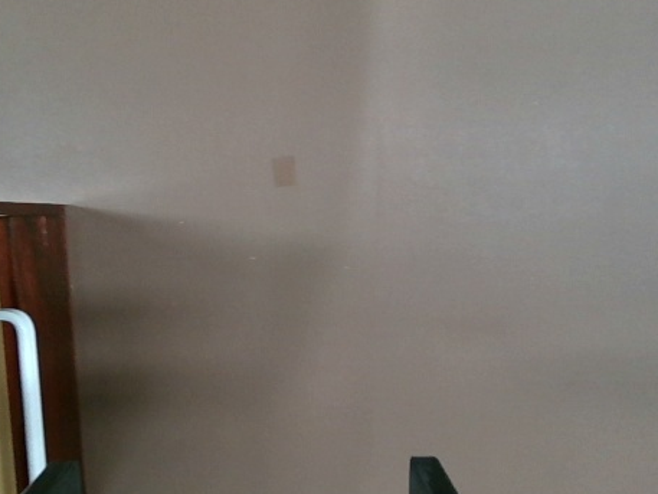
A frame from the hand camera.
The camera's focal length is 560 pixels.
From where the picture was taken, pixel 97,133 is about 55.4 cm away.
Seen from the camera, pixel 609,167 lies at a depth of 58.8 cm.
From where the picture was taken, pixel 343,380 is about 58.9 cm away.
The depth of pixel 488,182 is 58.2 cm.
In this image, the depth of pixel 657,342 is roughly 60.5 cm.
The distance between the lens and pixel 125,79 is 55.2 cm.
Pixel 582,91 appears at a camera distance of 58.0 cm.
